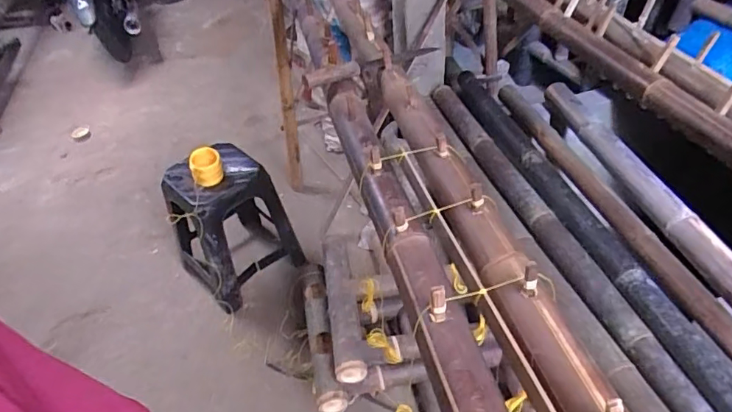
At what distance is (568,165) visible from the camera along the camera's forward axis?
1.81m

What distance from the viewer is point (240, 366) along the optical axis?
1.73 m

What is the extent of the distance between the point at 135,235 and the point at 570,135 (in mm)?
1796

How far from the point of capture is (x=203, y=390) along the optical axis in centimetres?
168.5

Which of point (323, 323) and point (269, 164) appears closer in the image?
point (323, 323)

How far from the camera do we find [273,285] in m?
1.96

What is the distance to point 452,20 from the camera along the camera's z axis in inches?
96.76

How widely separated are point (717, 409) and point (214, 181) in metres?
1.42

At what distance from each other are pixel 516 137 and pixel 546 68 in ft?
3.84

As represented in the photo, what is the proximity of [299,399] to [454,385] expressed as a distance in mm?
1134

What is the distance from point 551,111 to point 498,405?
5.684 feet

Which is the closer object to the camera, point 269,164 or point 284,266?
point 284,266

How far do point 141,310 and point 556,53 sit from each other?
209.5 cm

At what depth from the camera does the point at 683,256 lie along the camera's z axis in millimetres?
1472

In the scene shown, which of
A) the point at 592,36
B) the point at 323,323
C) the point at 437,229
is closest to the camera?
the point at 437,229

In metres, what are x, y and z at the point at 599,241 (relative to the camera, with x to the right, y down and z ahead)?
(0.590, 0.090, 1.327)

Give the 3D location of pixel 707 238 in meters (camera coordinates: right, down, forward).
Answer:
(0.869, 0.082, 1.334)

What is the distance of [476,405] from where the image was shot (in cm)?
57.0

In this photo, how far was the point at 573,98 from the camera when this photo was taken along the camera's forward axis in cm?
200.0

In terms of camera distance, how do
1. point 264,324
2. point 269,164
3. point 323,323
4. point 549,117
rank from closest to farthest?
point 323,323 → point 264,324 → point 549,117 → point 269,164

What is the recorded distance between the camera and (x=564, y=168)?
1.81 metres

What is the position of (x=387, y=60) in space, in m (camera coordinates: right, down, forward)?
(0.047, -0.313, 1.127)

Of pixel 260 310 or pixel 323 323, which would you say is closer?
pixel 323 323
